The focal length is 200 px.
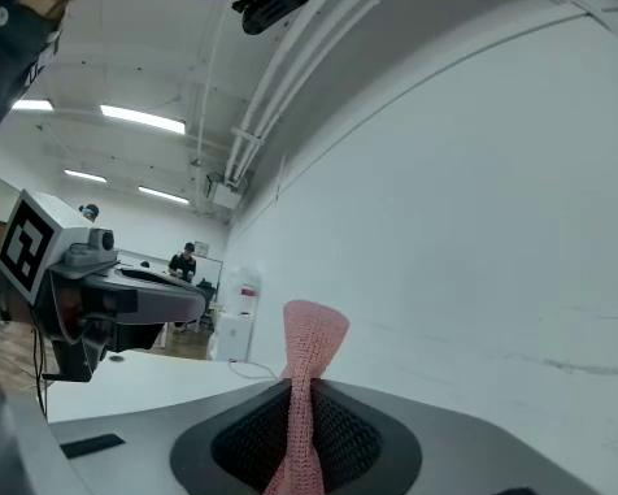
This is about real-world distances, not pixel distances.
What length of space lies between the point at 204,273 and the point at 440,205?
473.0cm

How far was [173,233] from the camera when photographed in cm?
418.5

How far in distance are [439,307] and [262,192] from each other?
242.9 cm

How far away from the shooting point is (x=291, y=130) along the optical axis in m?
2.210

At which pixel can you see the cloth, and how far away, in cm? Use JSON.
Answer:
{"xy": [313, 335], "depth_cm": 10.7}

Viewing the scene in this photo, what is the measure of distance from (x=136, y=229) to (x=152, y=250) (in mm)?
631

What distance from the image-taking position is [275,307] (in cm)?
133.5

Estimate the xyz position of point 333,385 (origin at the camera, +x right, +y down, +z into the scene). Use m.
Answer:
(0.013, 0.071, 0.087)

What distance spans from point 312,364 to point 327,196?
111.3 cm

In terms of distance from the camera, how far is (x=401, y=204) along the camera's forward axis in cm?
67.8

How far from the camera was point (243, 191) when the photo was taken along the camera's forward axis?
344.1 centimetres

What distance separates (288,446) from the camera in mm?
71

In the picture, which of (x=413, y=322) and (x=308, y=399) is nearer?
(x=308, y=399)

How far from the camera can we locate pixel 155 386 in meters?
0.400

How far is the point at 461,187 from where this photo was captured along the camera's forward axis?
19.57 inches

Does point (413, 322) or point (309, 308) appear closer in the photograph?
point (309, 308)

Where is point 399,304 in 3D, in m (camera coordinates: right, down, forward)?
(0.282, 0.171, 0.563)

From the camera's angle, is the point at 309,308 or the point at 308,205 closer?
the point at 309,308
